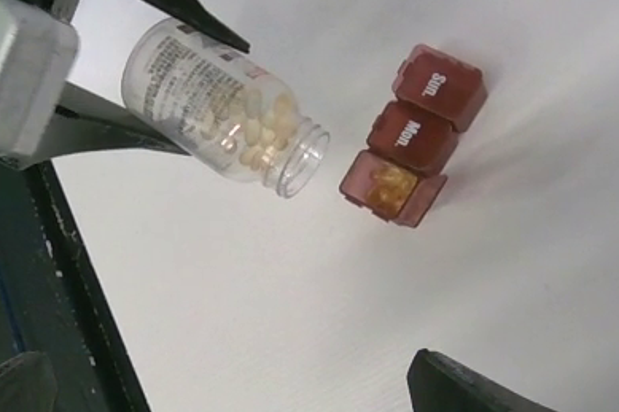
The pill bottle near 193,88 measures 4.8 cm across.
